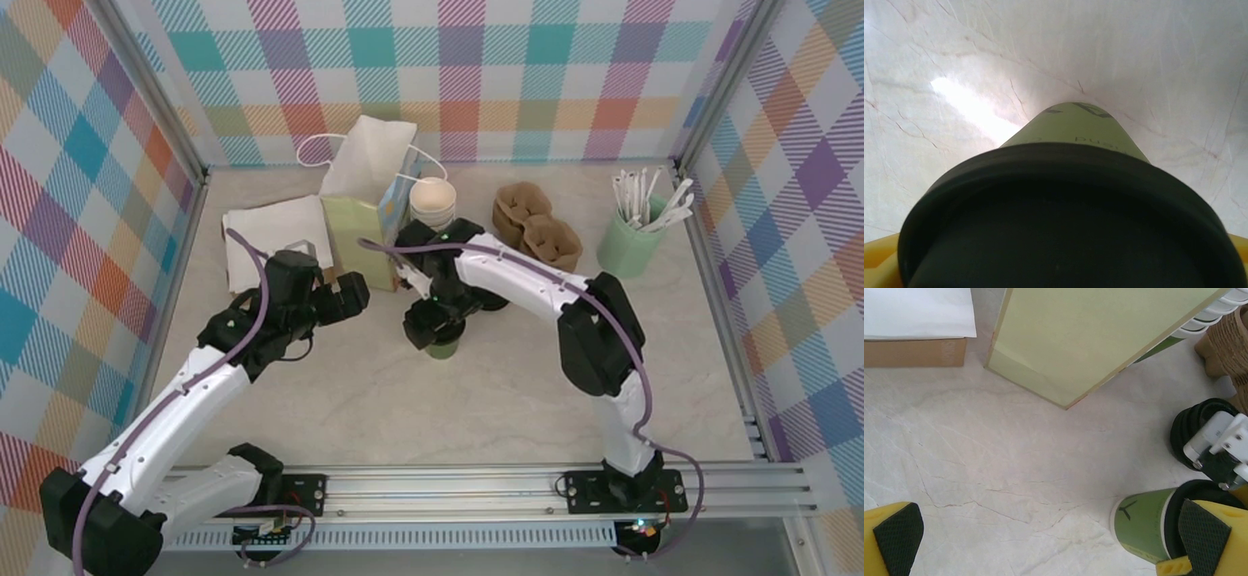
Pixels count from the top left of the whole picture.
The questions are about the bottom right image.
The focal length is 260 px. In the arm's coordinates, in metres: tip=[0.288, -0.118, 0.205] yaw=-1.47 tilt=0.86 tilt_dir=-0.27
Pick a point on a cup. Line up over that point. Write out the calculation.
Cup: at (1143, 523)
Going straight down, the gripper lands at: (976, 508)
Offset right in the picture ≈ 0.140 m
Offset up in the picture ≈ -0.013 m
Picture right, in the arm's axes = (cos(yaw), sin(yaw)) = (cos(-1.47), sin(-1.47)) = (0.101, -0.995)
Picture up, in the arm's axes = (-sin(yaw), cos(yaw)) = (0.995, 0.101)
Move = offset right × picture right + offset up × picture up = 0.140 × (0.101, -0.995) + (-0.013) × (0.995, 0.101) = (0.001, -0.141) m
New position = tip + move = (0.288, -0.118) + (0.001, -0.141) = (0.289, -0.259) m
Length of the move = √(0.001² + (-0.141)²) = 0.141 m
Lined up before the move (within 0.02 m)? 0.141 ≥ 0.02, so no
